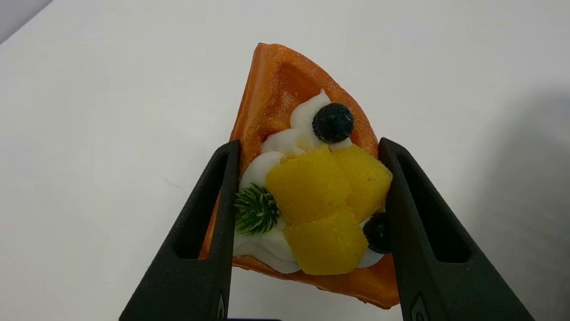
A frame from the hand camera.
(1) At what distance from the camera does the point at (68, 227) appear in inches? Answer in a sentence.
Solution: Looking through the camera, the point at (68, 227) is about 11.0 in away.
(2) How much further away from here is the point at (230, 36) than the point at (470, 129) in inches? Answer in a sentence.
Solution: The distance from the camera to the point at (230, 36) exceeds that to the point at (470, 129) by 3.6 in.
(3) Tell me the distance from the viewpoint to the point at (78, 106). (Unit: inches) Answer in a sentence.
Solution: Looking through the camera, the point at (78, 106) is about 13.8 in away.
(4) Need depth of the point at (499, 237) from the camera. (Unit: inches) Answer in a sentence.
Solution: Measured from the camera, the point at (499, 237) is 9.5 in away.
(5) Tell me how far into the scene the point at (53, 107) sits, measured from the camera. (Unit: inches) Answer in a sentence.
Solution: The picture puts the point at (53, 107) at a depth of 13.9 in.
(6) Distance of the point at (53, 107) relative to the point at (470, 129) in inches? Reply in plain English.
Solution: Straight-line distance, the point at (470, 129) to the point at (53, 107): 15.9 in.
